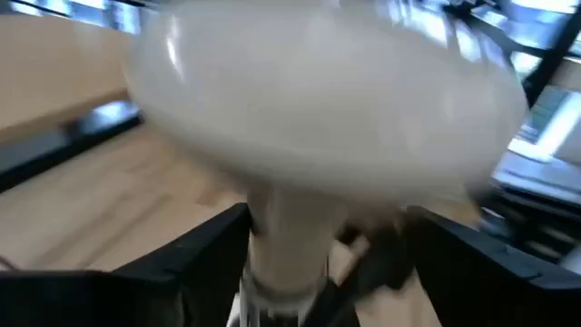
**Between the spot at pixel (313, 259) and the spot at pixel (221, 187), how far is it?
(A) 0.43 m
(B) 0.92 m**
(A) 0.43 m

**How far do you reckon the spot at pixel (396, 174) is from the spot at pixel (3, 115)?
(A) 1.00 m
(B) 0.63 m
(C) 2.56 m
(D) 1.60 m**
(B) 0.63 m

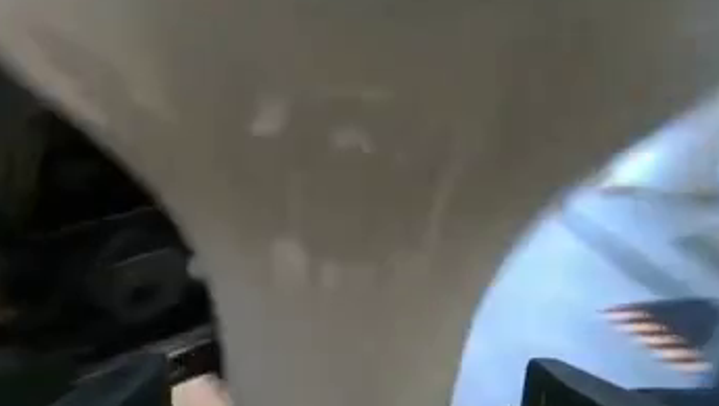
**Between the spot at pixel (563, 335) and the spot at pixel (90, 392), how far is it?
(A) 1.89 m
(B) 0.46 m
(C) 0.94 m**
(A) 1.89 m

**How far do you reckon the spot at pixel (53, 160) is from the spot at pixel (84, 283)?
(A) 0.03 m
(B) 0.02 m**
(A) 0.03 m

